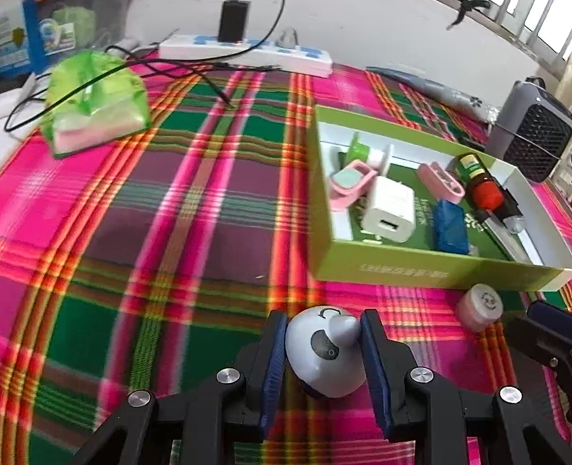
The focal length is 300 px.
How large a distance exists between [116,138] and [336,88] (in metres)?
0.288

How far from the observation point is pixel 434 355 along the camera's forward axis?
0.460ft

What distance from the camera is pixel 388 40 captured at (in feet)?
1.709

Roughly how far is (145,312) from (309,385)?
0.280 feet

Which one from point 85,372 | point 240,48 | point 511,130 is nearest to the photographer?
point 85,372

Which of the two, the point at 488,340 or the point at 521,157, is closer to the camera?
the point at 488,340

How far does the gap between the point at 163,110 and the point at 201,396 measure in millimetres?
264

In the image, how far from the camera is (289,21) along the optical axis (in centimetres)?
49.3

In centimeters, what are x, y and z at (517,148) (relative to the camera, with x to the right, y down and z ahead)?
(27.7, -10.6, 27.4)

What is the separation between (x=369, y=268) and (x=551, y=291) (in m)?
0.201

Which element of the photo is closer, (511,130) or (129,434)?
(129,434)

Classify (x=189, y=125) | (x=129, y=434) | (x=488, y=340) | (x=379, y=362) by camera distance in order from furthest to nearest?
(x=189, y=125) → (x=488, y=340) → (x=379, y=362) → (x=129, y=434)

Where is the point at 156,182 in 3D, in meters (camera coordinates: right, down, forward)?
(-0.090, -0.035, 0.192)

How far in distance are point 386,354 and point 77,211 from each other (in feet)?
0.639

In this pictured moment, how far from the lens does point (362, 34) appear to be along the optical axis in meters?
0.513

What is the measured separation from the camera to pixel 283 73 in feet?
1.224

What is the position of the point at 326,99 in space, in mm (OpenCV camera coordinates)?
(44, -156, 323)

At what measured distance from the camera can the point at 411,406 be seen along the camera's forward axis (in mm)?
65

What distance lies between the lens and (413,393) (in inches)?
2.71

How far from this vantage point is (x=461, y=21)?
0.463 metres

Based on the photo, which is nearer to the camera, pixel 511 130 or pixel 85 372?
pixel 85 372

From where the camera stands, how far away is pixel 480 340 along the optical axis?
0.489 feet

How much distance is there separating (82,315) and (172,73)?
31.7cm
